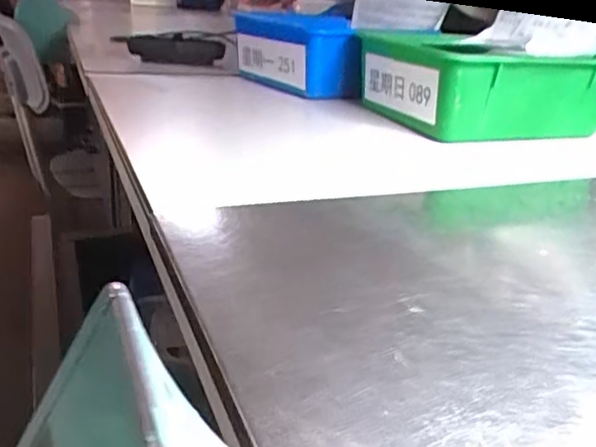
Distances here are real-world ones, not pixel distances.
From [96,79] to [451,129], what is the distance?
0.386 metres

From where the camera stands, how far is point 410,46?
55.5 cm

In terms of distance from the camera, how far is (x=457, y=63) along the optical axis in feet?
1.341

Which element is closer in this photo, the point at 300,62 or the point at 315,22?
the point at 300,62

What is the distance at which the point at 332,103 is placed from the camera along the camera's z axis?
0.595 meters

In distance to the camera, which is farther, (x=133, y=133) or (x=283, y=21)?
(x=133, y=133)

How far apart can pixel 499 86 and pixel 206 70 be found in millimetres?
357

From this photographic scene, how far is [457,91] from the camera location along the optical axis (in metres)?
0.421

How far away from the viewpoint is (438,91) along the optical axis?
16.83 inches

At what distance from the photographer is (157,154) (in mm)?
904

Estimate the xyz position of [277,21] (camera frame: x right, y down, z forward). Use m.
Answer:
(-0.024, -0.239, 0.685)

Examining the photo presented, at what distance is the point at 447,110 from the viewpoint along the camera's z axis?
16.95 inches

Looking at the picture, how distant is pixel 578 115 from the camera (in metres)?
0.467

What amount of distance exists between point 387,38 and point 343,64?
0.048 metres

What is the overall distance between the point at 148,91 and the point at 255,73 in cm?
13.1

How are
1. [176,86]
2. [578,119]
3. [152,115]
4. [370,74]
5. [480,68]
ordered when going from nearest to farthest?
[480,68] → [578,119] → [370,74] → [176,86] → [152,115]

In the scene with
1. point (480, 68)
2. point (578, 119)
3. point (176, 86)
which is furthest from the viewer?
point (176, 86)

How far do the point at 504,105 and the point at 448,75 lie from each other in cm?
5.5

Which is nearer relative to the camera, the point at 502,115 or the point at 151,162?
the point at 502,115

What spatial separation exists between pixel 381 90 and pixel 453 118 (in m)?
0.093

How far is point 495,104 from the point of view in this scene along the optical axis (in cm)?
43.3

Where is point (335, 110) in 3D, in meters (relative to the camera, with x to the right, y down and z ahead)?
(0.040, -0.120, 0.618)

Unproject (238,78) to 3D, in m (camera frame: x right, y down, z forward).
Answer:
(-0.070, -0.172, 0.689)
